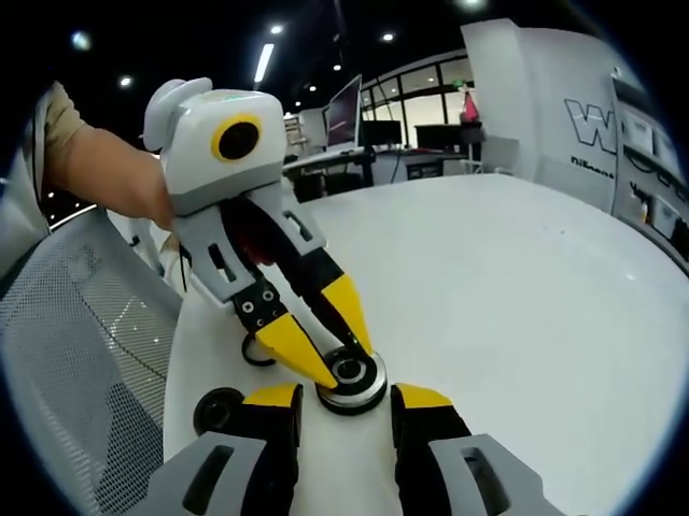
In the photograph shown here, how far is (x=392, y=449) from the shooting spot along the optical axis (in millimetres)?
92

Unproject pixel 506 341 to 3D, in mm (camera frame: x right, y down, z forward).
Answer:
(121, 52, 136)

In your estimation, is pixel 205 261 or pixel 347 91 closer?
pixel 205 261

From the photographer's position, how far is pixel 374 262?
0.256m

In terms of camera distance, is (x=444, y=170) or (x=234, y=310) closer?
(x=234, y=310)

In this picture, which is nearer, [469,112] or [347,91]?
[347,91]

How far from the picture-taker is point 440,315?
17.3 cm

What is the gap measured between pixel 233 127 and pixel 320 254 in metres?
0.087

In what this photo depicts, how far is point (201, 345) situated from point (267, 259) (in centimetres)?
11.0

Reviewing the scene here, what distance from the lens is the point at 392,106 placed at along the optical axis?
122.63 inches

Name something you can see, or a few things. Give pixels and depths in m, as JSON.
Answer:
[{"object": "wheel", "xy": [350, 378], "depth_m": 0.116}]

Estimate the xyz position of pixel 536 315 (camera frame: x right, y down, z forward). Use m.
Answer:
(0.168, 0.038, 0.147)

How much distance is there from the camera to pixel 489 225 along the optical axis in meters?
0.313

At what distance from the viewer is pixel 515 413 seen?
0.292 feet

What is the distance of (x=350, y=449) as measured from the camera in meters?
0.095

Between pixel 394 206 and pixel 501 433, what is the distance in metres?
0.407

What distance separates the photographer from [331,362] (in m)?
0.126

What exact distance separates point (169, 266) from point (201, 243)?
917 mm
